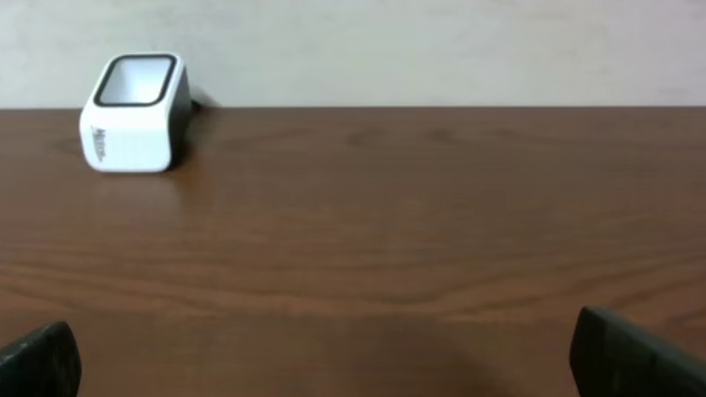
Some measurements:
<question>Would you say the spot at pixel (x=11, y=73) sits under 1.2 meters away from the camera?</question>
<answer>yes</answer>
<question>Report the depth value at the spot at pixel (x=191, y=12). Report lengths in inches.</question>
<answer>21.3 inches</answer>
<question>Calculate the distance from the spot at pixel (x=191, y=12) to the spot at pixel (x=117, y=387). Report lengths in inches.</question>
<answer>16.6 inches</answer>
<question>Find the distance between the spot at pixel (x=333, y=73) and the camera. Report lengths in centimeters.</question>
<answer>58.1 centimeters</answer>
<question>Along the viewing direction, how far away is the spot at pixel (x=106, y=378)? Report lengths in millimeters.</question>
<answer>276 millimeters</answer>
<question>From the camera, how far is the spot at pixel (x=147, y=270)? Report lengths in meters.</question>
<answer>0.352 meters</answer>
